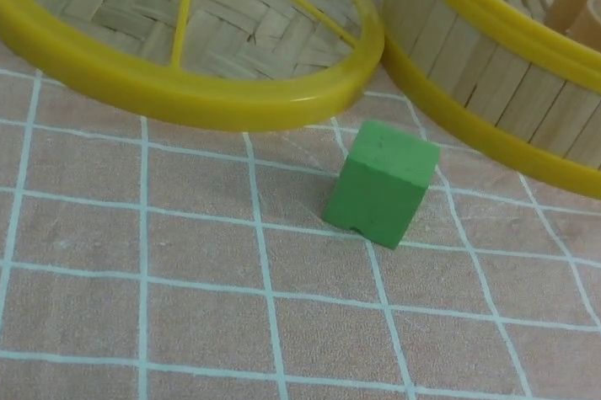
Input: Is the width of the green cube seen at <387, 174> above 80mm?
Output: No.
Input: What's the distance to the green cube seen at <387, 174> from the camera position?
Output: 304mm.
